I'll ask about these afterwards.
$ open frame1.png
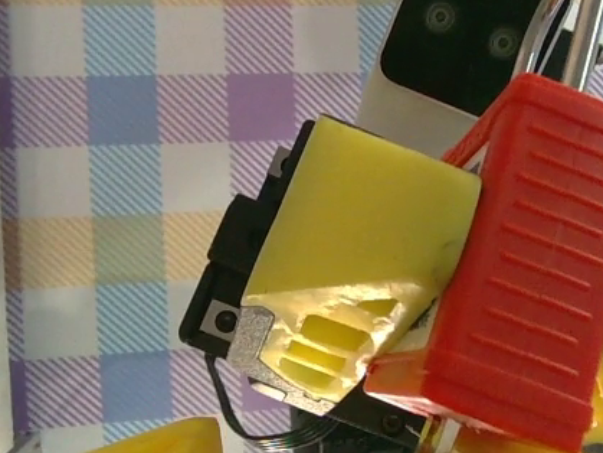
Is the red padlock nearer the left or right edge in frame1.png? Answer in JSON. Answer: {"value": "right"}
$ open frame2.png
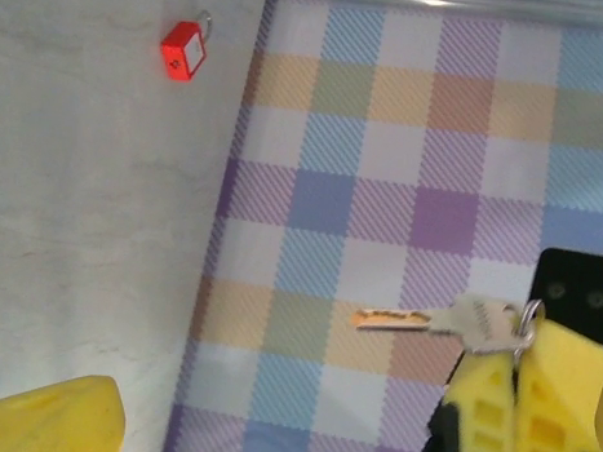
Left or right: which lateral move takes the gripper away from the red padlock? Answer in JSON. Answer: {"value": "right"}
